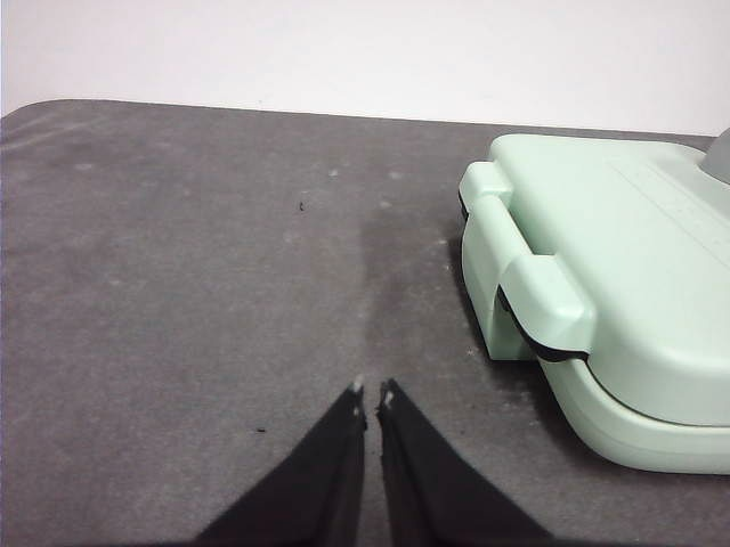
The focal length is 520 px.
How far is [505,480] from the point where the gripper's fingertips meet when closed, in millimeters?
150

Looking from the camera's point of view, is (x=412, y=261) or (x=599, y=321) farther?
(x=412, y=261)

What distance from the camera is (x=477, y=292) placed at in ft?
1.05

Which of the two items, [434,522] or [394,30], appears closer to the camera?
[434,522]

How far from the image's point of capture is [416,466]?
0.08m

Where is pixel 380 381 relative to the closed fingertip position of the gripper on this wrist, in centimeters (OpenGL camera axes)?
(0.3, -3.0, -16.6)

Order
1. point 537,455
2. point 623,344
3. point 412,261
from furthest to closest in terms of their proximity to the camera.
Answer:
point 412,261, point 537,455, point 623,344

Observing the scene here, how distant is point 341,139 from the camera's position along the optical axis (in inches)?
24.08

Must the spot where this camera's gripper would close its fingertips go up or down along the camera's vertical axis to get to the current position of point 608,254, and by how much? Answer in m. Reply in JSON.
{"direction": "up", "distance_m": 0.039}

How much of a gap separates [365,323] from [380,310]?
1.7 centimetres

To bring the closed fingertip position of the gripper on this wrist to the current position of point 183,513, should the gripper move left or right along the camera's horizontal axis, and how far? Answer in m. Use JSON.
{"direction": "left", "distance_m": 0.081}

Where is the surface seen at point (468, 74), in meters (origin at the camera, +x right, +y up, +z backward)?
(0.123, 0.259, -0.674)

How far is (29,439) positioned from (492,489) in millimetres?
246

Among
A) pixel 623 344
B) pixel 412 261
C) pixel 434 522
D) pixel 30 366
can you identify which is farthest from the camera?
pixel 412 261

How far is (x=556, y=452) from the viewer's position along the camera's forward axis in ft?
0.84

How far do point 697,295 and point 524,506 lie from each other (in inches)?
4.67

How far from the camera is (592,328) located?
22.3cm

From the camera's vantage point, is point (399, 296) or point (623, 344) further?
point (399, 296)

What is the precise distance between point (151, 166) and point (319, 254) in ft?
0.74

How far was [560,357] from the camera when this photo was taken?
232 millimetres

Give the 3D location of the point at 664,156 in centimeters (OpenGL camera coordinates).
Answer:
(20.6, 8.3, -36.9)

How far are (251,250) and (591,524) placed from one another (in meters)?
0.28

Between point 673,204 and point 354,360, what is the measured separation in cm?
20.4

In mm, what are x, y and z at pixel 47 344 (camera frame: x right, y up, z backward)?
(-183, -40, -292)

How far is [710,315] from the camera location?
21.2 centimetres

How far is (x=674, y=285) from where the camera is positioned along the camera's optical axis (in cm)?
22.8

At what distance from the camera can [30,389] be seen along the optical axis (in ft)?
0.87
